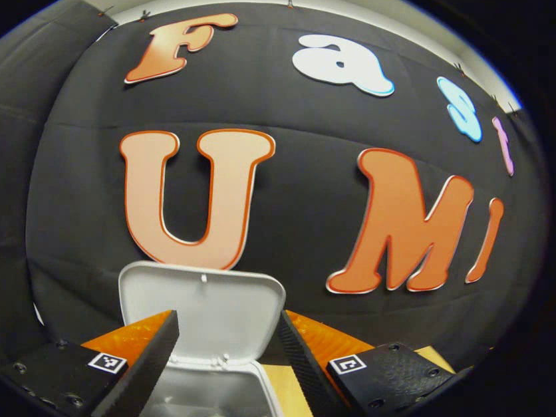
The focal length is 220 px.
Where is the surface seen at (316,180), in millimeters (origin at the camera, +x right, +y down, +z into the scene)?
(69, -55, 371)

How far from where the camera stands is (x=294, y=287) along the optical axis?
1.300 ft

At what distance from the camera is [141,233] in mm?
355

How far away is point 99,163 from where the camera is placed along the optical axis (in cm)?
32.9

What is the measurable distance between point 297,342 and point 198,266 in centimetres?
32.1

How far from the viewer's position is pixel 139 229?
1.160ft

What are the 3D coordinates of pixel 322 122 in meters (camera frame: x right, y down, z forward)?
(0.089, -0.179, 0.360)

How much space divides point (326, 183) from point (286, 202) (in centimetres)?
8.2

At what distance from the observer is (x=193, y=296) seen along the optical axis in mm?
219

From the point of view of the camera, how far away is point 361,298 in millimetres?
416

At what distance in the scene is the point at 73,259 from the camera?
1.073ft

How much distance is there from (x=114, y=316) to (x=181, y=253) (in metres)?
0.328

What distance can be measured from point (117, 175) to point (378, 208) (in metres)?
0.517

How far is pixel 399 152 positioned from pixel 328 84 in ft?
0.672

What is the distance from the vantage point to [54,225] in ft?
1.009

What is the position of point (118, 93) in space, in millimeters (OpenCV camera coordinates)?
(-337, -309, 312)

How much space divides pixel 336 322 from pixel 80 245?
0.647 m

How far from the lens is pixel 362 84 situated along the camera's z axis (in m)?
0.361
